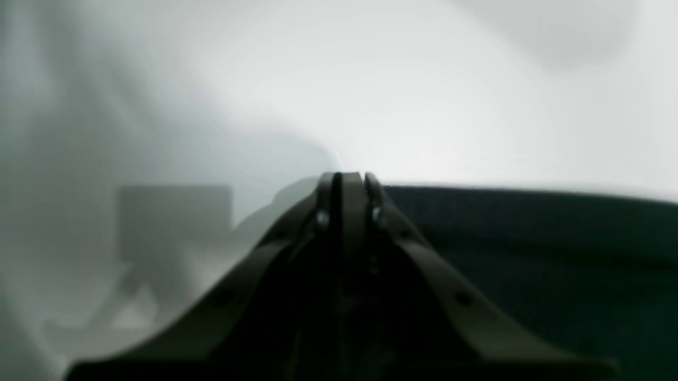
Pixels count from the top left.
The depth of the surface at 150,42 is 13.1 cm.
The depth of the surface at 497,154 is 13.2 cm.
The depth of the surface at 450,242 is 12.6 cm.
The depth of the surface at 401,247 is 7.8 cm.
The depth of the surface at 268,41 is 13.1 cm.
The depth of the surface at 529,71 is 13.0 cm.
